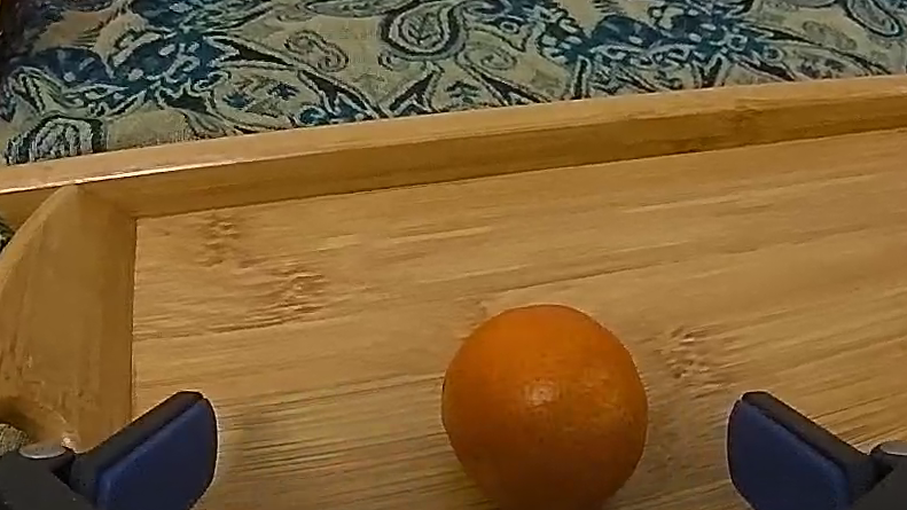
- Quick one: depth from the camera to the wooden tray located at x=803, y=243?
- Roughly 9.4 inches.
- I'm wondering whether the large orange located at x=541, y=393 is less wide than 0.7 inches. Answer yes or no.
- No.
